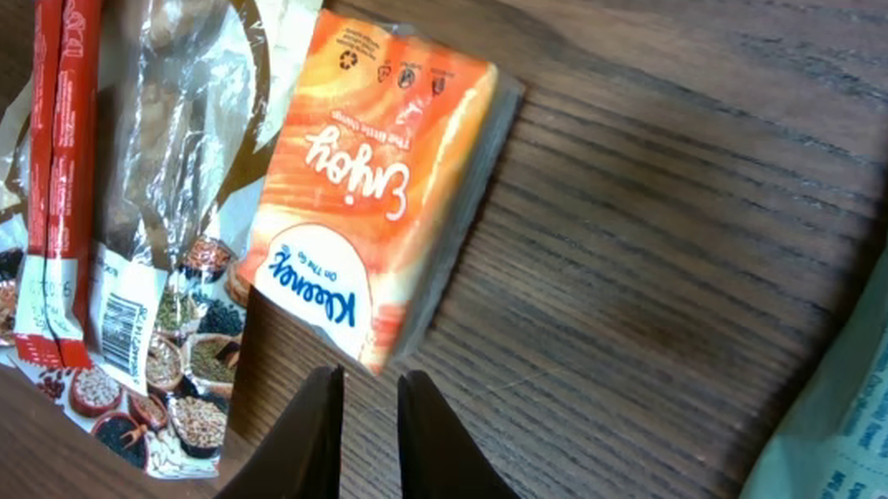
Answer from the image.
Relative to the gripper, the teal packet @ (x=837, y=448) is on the right.
